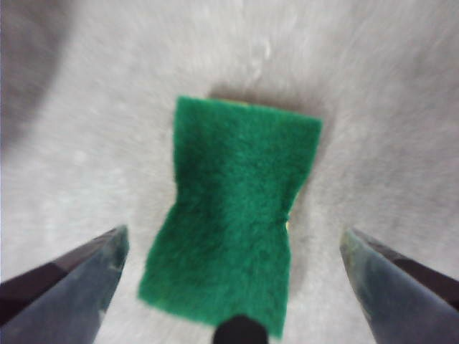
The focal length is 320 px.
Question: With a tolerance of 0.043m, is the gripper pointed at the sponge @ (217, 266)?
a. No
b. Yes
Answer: b.

